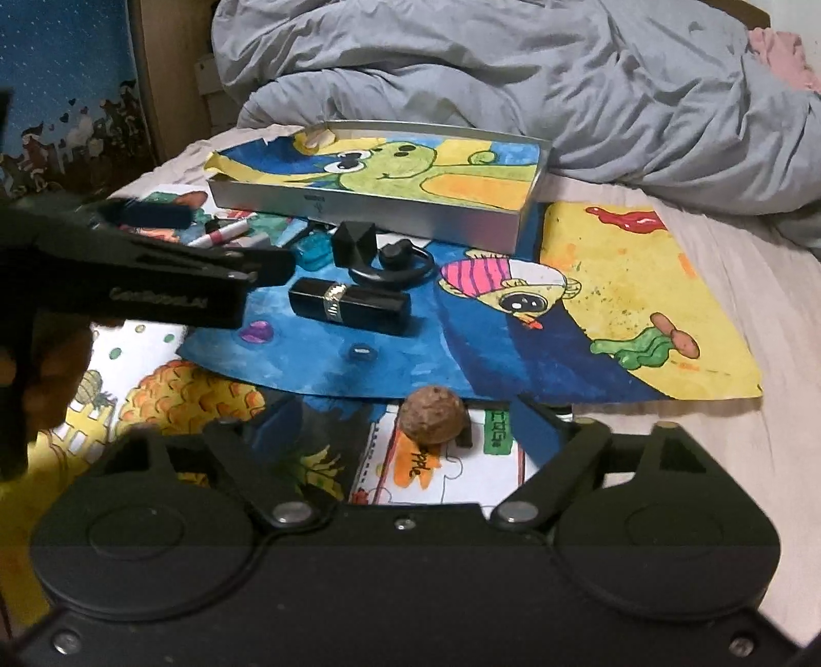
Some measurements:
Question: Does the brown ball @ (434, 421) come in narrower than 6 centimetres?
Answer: Yep

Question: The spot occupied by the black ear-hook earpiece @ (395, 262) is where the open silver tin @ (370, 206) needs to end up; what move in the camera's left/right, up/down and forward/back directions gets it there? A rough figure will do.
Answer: Right by 2 centimetres, down by 5 centimetres, back by 3 centimetres

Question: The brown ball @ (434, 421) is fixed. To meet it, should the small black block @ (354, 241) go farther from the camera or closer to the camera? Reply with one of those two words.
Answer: Closer

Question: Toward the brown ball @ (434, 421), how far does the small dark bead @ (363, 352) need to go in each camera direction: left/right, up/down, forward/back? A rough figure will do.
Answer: Right by 4 centimetres, down by 2 centimetres, back by 6 centimetres

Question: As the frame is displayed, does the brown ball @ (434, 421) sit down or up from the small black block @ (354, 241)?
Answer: Down

